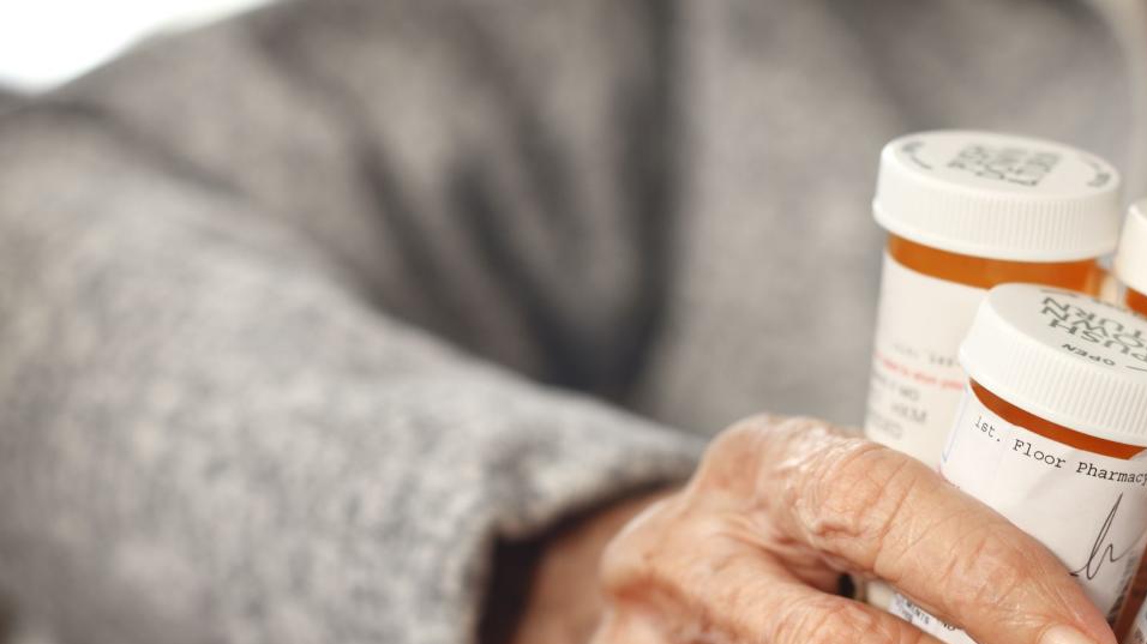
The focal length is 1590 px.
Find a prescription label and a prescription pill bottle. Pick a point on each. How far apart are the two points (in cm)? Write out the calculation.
Prescription label: at (1054, 505), depth ≈ 22.5 cm
Prescription pill bottle: at (962, 257), depth ≈ 24.1 cm
Difference across the image ≈ 3.9 cm
Depth difference = 24.1 - 22.5 = 1.6 cm
Distance = sqrt(difference across the image^2 + depth difference^2) = sqrt(3.9^2 + 1.6^2) = 4.2 cm
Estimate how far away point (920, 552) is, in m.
0.228
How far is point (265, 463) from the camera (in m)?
0.319
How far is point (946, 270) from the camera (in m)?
0.241
